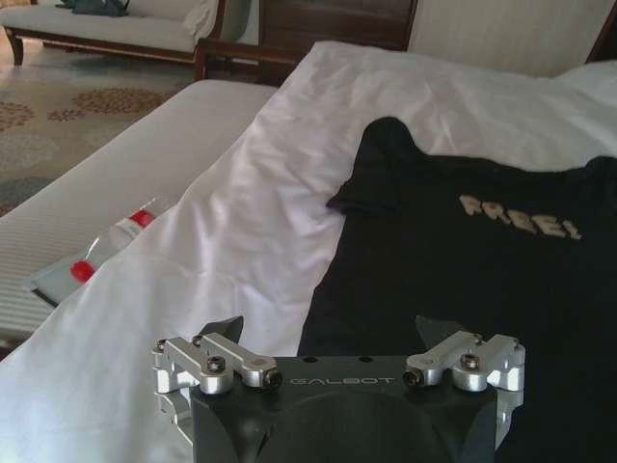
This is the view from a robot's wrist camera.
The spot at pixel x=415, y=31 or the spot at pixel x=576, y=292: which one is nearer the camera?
spot at pixel x=576, y=292
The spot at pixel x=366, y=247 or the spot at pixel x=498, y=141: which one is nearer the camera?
spot at pixel x=366, y=247
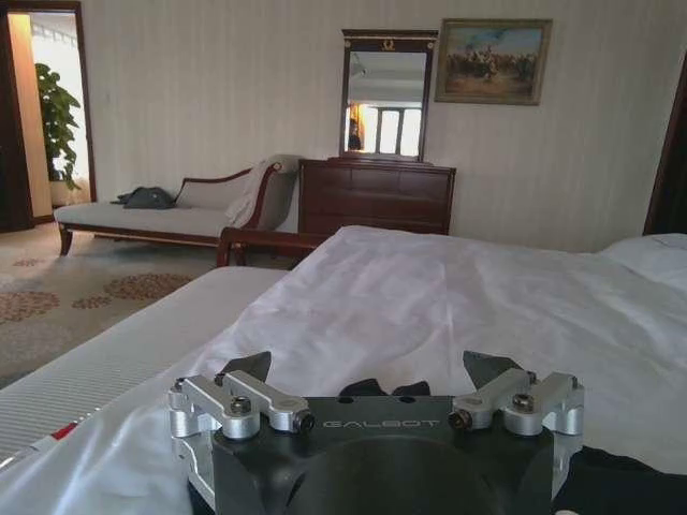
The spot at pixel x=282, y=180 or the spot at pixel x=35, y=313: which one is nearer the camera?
spot at pixel x=35, y=313
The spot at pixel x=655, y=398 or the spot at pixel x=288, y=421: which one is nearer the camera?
spot at pixel x=288, y=421
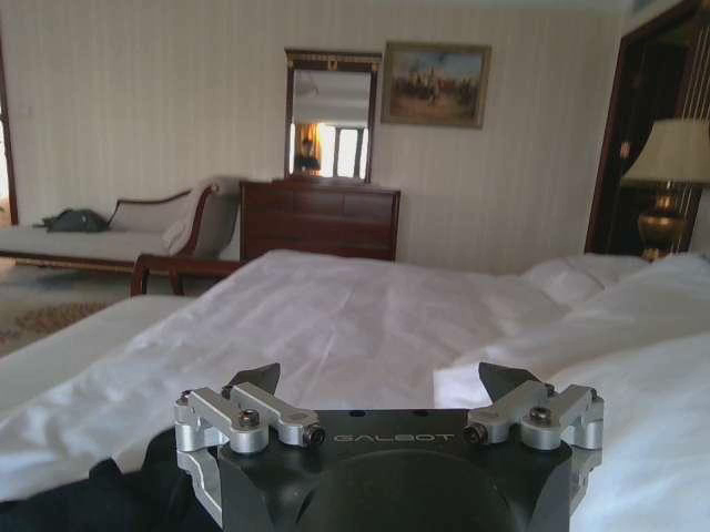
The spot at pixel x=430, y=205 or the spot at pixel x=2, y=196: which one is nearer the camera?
spot at pixel x=430, y=205
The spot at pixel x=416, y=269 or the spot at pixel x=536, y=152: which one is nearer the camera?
spot at pixel x=416, y=269
